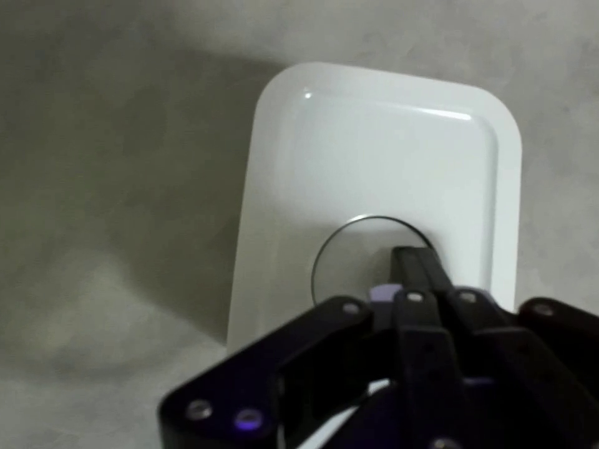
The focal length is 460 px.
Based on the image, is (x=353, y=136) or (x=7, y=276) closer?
(x=353, y=136)

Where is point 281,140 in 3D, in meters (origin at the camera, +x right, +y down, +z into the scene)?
(-0.006, -0.030, 0.165)

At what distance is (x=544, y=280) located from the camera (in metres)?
0.342

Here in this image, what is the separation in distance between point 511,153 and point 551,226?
0.209 metres

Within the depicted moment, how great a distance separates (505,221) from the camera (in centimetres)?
17.2

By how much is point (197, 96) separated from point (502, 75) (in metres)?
0.232

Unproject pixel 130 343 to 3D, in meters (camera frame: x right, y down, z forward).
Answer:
(-0.112, 0.080, 0.315)

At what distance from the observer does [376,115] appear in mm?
168

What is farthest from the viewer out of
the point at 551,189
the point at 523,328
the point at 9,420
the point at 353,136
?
the point at 551,189

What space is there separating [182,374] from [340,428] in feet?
0.837

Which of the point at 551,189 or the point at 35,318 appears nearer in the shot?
the point at 35,318

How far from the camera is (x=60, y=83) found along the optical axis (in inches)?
12.61

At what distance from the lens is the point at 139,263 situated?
1.043 ft

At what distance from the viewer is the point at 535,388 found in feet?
0.270

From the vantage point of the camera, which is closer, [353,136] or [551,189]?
[353,136]

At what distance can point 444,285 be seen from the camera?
5.28 inches

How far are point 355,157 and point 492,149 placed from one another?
0.180 feet

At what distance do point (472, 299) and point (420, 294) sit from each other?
1.4cm

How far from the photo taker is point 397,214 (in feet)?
0.551

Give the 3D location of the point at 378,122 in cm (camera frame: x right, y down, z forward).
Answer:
(2.9, -3.8, 16.8)

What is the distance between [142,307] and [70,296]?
0.149 feet

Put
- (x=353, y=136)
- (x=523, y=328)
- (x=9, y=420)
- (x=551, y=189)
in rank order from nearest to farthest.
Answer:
(x=523, y=328) < (x=353, y=136) < (x=9, y=420) < (x=551, y=189)

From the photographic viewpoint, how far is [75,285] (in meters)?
0.314
